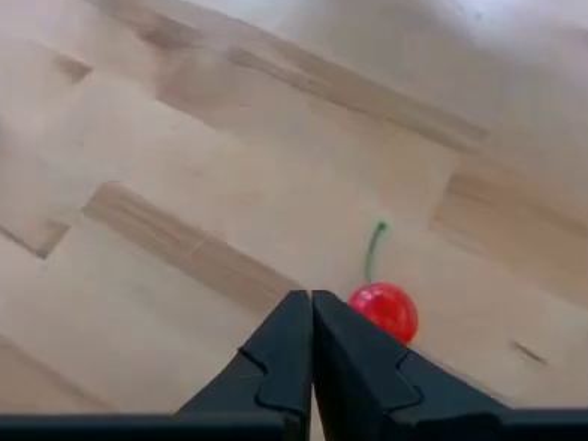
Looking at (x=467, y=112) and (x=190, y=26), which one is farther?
(x=190, y=26)

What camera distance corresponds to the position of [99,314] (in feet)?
0.609

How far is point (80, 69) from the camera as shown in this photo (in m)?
0.232

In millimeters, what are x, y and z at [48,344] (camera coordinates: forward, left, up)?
(181, 94, -48)

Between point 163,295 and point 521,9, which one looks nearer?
point 163,295

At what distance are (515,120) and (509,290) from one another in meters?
0.077

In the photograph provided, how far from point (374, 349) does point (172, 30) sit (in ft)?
0.698

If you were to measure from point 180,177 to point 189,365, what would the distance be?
3.12 inches

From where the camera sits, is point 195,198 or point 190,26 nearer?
point 195,198

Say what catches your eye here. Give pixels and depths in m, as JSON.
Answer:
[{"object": "cherry", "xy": [385, 310], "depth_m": 0.168}]

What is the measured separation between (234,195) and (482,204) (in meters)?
0.101

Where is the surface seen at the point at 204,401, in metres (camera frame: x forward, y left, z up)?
(0.061, 0.011, -0.023)

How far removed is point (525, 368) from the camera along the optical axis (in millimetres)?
176

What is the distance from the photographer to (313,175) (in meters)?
0.207

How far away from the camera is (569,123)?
8.47 inches

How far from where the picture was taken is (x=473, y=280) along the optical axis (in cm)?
18.9

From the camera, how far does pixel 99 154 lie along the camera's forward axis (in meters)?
0.213

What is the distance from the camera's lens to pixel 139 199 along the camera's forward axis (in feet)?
0.671
